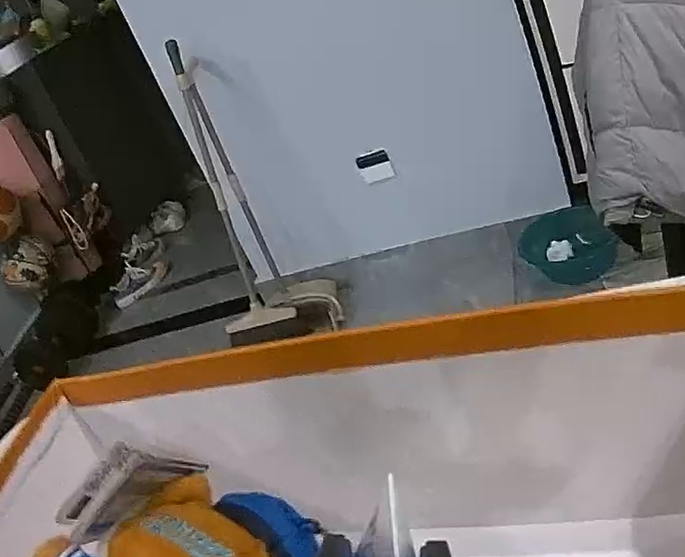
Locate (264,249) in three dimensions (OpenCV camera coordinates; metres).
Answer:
(-0.205, -0.080, 1.852)

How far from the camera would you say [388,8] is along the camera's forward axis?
62.10 inches

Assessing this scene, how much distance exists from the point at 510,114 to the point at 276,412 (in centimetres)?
155.4

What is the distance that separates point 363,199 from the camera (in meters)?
1.88

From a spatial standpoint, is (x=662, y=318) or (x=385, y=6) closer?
(x=662, y=318)

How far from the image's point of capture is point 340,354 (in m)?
0.24

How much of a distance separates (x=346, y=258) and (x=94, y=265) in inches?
48.14

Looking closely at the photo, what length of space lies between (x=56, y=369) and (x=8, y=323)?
47.2 centimetres

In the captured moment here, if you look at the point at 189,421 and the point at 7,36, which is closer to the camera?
the point at 189,421

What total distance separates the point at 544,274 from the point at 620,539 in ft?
4.83

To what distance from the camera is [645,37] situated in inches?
26.03

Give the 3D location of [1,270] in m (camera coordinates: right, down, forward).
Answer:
(-1.323, -0.071, 2.500)

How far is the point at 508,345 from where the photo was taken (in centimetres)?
22.1

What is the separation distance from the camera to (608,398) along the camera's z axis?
0.729 feet

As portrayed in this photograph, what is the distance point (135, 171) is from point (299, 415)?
2963 millimetres

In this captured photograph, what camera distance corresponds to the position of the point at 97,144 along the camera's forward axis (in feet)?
9.22

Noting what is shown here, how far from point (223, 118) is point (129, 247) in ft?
3.94

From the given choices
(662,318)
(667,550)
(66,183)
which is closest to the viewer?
(662,318)

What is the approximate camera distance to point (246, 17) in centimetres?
162.7

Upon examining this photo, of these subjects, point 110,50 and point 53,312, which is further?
point 110,50

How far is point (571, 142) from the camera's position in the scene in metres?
1.74

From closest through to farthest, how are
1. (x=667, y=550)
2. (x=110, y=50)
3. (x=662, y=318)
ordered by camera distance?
1. (x=662, y=318)
2. (x=667, y=550)
3. (x=110, y=50)

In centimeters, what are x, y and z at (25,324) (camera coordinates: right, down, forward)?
(-126.4, 14.7, 259.3)
